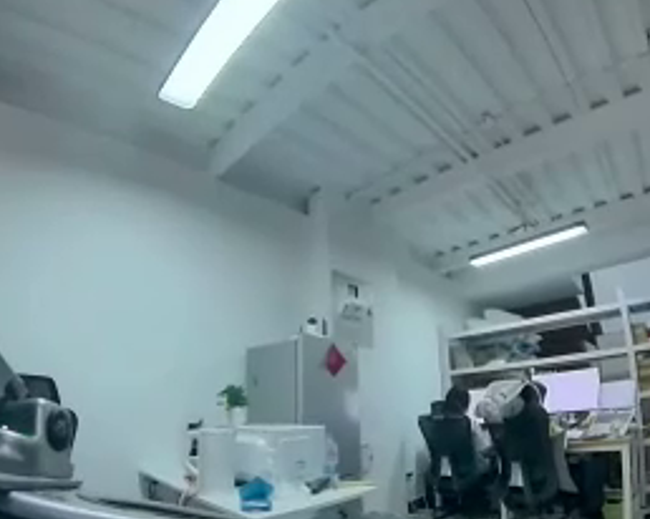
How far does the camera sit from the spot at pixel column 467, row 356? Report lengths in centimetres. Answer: Approx. 403.7 centimetres.
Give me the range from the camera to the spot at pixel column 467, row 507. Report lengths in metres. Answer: Approx. 2.654 metres.
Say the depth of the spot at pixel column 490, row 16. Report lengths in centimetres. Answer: Approx. 172.0 centimetres.
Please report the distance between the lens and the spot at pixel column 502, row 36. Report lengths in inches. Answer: Approx. 71.7 inches.
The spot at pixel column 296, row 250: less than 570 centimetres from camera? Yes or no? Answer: Yes.
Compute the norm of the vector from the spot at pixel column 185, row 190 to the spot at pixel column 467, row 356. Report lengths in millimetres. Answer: Approx. 3362 millimetres.
